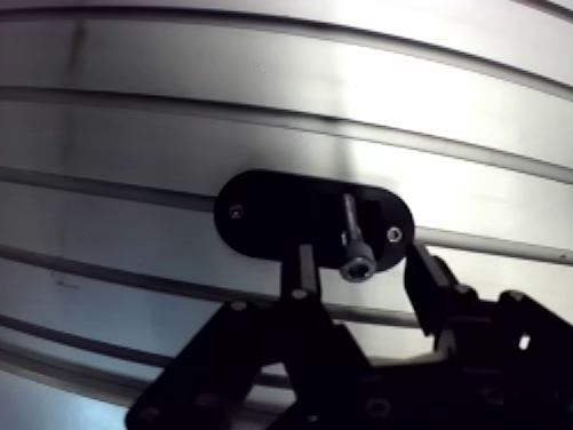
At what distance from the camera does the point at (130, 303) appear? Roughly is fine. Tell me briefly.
Roughly 24 centimeters.
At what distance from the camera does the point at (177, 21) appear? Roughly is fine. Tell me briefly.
Roughly 22 centimeters.
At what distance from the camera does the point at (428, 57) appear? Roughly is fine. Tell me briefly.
Roughly 22 centimeters.
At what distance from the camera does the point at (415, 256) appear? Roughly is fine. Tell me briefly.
Roughly 17 centimeters.
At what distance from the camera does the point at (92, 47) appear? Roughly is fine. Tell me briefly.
Roughly 22 centimeters.
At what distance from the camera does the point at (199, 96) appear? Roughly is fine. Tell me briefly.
Roughly 22 centimeters.
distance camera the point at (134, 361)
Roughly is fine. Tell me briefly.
The point at (134, 361) sits about 25 centimeters away.
